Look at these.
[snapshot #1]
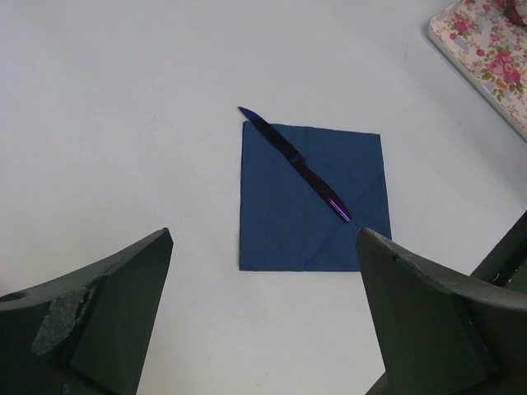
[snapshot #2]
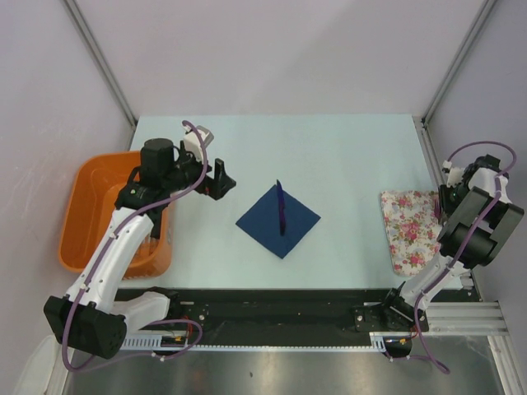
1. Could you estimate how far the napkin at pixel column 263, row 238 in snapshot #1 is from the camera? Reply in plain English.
Close to 404 millimeters.
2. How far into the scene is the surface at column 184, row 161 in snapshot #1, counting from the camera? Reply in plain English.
About 415 millimeters.
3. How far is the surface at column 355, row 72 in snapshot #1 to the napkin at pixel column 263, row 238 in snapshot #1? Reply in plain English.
Roughly 298 millimeters in a straight line.
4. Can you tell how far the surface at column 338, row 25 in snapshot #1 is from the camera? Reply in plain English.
Estimated at 512 millimeters.
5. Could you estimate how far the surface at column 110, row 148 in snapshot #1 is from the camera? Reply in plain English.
About 403 millimeters.
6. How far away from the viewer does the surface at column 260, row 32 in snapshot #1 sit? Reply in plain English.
About 484 millimeters from the camera.
